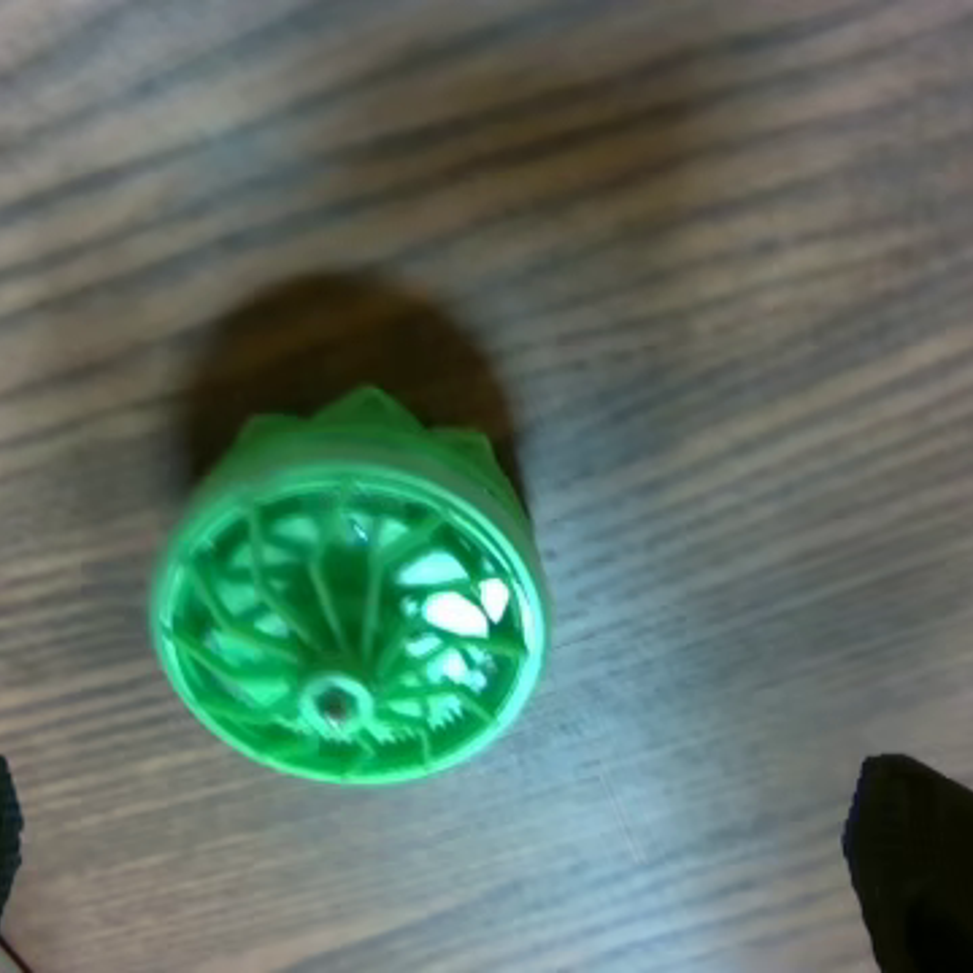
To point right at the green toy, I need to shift 0.8 cm to the left and 1.6 cm up.
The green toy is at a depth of 10.5 cm.
